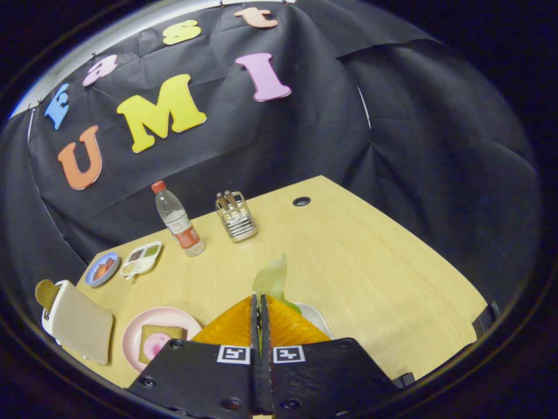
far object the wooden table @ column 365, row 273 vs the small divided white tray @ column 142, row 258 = small divided white tray
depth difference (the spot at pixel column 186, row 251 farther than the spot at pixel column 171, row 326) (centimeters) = 21.4
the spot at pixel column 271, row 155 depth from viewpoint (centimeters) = 78.0
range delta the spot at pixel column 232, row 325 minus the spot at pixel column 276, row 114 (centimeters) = -61.2
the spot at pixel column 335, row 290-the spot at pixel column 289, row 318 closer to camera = spot at pixel column 289, row 318
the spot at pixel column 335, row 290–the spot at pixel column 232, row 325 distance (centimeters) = 22.4
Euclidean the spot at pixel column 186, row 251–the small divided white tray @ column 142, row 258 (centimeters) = 19.2
